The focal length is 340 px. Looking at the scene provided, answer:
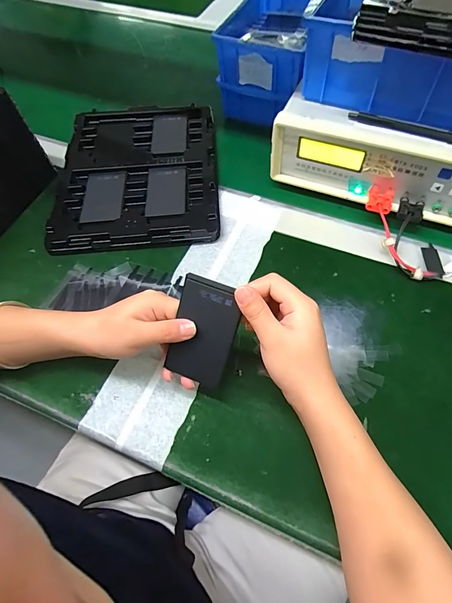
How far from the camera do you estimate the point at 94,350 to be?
29.9cm

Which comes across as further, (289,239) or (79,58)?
(79,58)

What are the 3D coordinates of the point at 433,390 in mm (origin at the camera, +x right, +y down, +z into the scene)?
(204, 87, 332)

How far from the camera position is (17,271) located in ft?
1.398

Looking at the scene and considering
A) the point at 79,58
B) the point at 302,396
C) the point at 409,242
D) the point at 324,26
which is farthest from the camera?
the point at 79,58

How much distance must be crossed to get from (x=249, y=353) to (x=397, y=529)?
186 millimetres

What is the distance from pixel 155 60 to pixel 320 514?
0.795m

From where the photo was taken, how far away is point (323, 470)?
25.6cm

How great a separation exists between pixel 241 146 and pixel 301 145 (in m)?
0.192

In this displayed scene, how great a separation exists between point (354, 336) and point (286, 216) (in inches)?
7.27

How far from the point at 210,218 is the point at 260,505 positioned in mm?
315

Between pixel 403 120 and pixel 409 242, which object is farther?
pixel 409 242

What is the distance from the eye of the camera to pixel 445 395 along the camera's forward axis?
329 mm

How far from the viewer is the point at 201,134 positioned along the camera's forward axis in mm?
525

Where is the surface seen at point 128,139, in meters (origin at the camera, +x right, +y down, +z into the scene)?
(-0.154, -0.256, 0.536)

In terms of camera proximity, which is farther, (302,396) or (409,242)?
(409,242)

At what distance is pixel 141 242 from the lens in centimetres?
43.3

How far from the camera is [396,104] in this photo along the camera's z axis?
369 mm

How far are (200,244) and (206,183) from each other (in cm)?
9.6

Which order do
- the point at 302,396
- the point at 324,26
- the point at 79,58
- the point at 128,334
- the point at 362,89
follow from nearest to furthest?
the point at 302,396, the point at 128,334, the point at 324,26, the point at 362,89, the point at 79,58

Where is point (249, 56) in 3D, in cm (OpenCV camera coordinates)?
(3.2, -34.2, 46.4)

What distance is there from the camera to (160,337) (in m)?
0.287

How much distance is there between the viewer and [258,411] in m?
0.336
